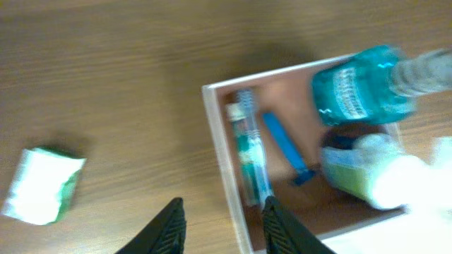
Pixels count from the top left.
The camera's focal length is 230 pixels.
The left-right offset of the green-white packet at 37,204 with respect to the end effector is 23.4 cm left.
The remaining forward travel before the fingers are even with the teal bottle is 15.0 cm.
To face the teal bottle head-on, the hand should translate 13.9 cm right and 0.6 cm up.
